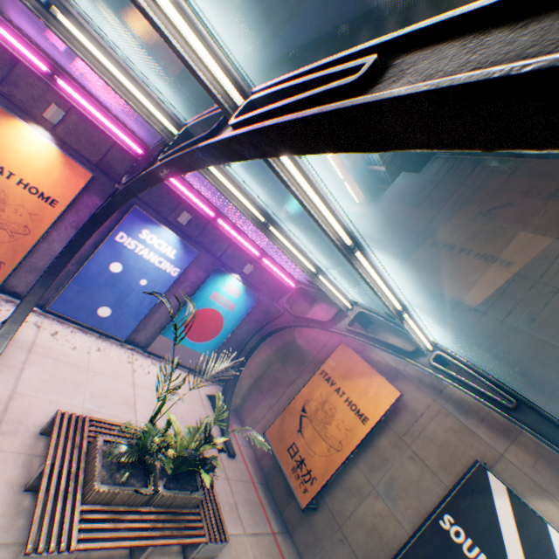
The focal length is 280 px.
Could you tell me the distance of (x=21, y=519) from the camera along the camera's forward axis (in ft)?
15.1

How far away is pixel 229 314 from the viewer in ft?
39.9

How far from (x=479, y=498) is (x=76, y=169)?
1277 cm

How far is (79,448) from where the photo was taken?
5.55 meters

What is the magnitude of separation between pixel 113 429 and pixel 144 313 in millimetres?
4620

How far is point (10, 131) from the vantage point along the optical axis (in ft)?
23.0

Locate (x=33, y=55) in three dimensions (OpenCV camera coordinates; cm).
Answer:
(-539, -492, 613)

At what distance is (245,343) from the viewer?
12133 millimetres

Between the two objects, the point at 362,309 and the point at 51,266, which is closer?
the point at 51,266

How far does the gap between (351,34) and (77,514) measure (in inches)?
529

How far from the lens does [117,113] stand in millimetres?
7938

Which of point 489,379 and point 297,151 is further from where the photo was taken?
point 489,379

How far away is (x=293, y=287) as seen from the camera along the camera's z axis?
12195 millimetres

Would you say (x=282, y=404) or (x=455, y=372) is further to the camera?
(x=282, y=404)

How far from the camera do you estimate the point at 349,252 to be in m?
4.74

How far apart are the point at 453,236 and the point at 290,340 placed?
7.81m

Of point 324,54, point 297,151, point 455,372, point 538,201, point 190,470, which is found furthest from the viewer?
point 324,54

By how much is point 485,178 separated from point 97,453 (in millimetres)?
14781

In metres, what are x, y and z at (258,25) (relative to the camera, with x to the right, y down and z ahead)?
(-0.76, -9.36, 10.31)

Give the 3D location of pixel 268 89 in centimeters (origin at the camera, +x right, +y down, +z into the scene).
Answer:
(-11, -186, 274)

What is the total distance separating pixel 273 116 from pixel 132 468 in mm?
6937

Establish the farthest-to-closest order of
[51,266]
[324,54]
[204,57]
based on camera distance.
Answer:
1. [324,54]
2. [51,266]
3. [204,57]

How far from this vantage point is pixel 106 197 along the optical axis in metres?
8.57
